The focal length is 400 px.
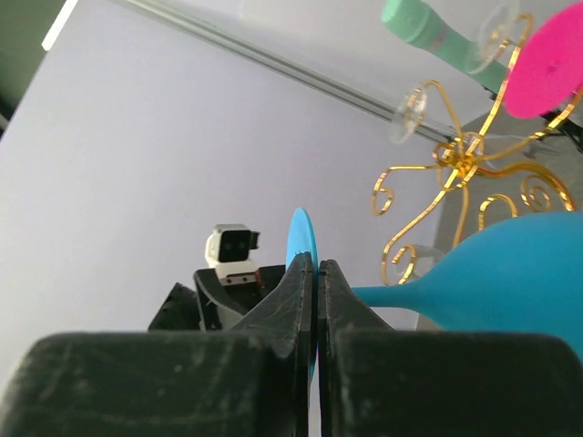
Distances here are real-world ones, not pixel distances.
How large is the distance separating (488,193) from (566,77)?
1.984 ft

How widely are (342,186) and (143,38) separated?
55.5 cm

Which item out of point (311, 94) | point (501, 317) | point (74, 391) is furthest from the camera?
point (311, 94)

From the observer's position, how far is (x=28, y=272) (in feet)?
2.535

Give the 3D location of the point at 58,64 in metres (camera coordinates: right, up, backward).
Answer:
(-0.475, 0.317, -0.844)

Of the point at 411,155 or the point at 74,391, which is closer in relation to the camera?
the point at 74,391

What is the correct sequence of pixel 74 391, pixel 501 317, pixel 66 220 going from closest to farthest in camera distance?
pixel 74 391, pixel 501 317, pixel 66 220

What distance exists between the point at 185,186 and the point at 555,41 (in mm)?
746

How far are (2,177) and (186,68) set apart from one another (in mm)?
422

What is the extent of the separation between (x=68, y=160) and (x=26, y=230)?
6.07 inches

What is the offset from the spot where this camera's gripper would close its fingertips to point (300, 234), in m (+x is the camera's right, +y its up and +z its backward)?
(-0.006, 0.011, -0.011)

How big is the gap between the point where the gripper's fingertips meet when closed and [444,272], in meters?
0.060

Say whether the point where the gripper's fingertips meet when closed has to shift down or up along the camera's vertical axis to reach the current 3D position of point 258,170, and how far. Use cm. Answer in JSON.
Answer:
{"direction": "up", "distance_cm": 12.7}

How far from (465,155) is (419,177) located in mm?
717

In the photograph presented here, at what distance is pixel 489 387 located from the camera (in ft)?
0.100

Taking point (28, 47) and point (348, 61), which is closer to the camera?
point (348, 61)

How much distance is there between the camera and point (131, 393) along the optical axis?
3.2cm

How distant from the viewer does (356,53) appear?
848 millimetres

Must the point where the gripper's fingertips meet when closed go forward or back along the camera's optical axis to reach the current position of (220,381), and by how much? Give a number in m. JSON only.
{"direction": "back", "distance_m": 0.117}

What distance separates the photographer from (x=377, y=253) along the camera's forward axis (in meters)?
0.955

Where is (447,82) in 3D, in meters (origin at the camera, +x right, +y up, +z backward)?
(0.345, 0.300, -0.839)

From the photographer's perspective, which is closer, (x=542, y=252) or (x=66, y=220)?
(x=542, y=252)

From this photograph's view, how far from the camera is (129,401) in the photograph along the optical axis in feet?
0.105

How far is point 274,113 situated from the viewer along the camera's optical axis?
94.2 centimetres

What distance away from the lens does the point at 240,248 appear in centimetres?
48.7

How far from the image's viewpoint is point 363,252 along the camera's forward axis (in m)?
0.946

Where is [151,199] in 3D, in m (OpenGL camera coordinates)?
(-0.289, 0.039, -0.847)
